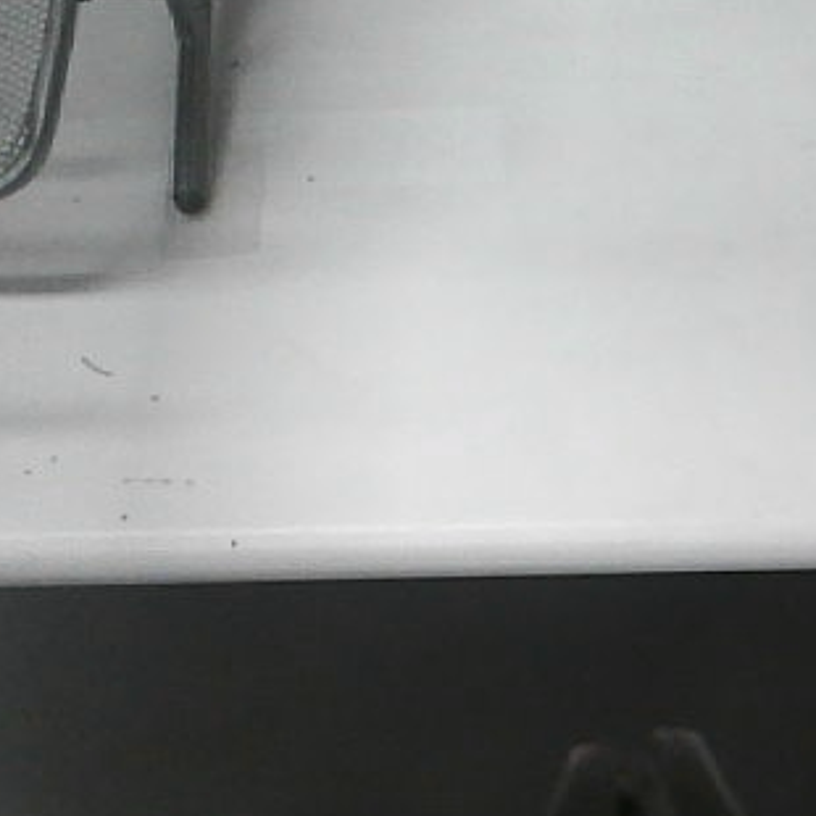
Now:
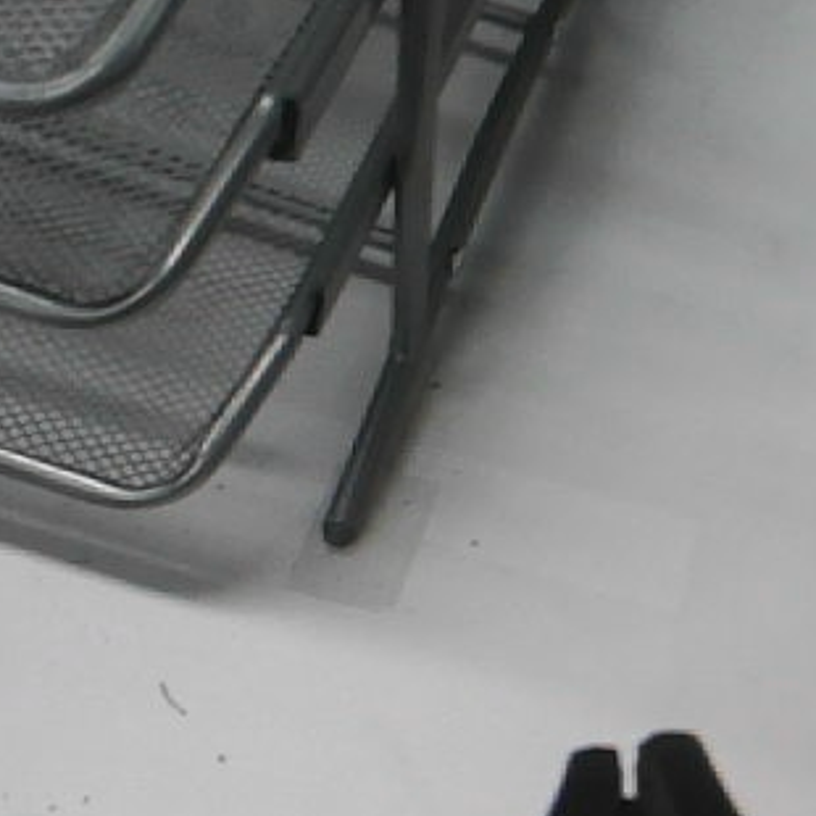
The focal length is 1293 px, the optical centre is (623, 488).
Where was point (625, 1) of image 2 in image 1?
out of view
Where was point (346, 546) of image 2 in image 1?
[200, 211]
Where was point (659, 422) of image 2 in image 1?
[438, 36]
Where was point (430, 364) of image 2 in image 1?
[223, 49]
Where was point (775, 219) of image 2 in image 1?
out of view
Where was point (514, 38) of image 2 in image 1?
out of view
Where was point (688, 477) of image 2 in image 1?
[477, 73]
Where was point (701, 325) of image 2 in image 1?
out of view
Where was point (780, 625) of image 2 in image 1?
[590, 163]
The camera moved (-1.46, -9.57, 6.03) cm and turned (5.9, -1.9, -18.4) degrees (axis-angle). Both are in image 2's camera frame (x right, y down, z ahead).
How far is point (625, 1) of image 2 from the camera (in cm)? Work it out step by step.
Same point in image 1: out of view, so can't triangulate
Depth by eye ≈ 47.1 cm
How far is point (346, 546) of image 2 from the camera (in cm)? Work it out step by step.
Same point in image 1: (200, 211)
Lens distortion: small
Without the rotation = (200, 211) rotated by (-5.9, 1.9, 18.4) degrees = (339, 239)
Parallax in y = 239 - 546 = -307 px
Pixels from centre = 239 - 488 = -249 px
Depth = (focal length · move down - pixels from centre · move ahead) / parallax = (1293 · (-9.57) - (-249) · 6.03) / (-307) = (-12374.01 - (-1501.47)) / (-307) = -10872.54 / (-307) = 35.4 cm
